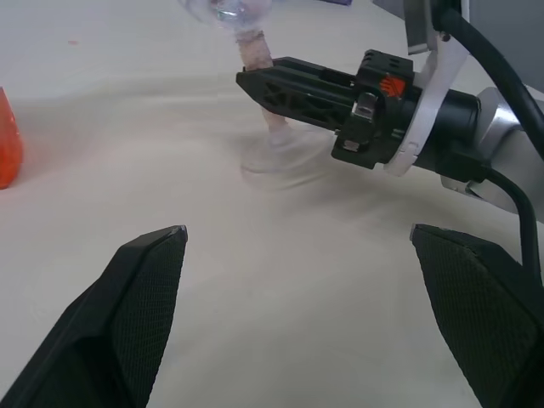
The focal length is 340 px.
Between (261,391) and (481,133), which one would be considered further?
(481,133)

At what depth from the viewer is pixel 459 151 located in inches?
6.82

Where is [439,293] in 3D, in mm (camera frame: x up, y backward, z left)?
(-23, -86, -43)

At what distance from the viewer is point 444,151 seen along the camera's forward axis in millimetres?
181

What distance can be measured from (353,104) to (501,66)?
0.066 meters

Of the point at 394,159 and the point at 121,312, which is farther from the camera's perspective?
the point at 394,159

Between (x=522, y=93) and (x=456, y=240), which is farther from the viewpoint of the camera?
(x=522, y=93)

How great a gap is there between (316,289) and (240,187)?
0.272 feet

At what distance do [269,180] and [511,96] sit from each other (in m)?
0.139

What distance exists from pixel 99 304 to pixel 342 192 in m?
0.192

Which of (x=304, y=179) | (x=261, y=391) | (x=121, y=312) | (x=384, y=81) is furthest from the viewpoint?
(x=304, y=179)

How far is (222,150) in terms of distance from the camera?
0.241 metres

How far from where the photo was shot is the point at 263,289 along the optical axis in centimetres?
16.8

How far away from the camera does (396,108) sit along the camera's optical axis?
0.172 metres

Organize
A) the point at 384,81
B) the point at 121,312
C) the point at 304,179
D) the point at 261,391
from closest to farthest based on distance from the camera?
the point at 121,312
the point at 261,391
the point at 384,81
the point at 304,179

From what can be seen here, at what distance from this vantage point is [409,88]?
17.4cm

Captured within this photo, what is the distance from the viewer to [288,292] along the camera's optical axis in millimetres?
170

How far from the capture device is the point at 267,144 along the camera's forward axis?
0.257m

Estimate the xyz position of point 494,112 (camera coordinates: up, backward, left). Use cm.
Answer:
(4.7, -17.1, -11.3)

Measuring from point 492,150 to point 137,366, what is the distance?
0.190 meters

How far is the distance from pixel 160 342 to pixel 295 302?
0.097 m

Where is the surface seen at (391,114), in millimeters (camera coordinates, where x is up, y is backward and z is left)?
(46, -173, -61)

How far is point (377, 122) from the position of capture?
0.582ft
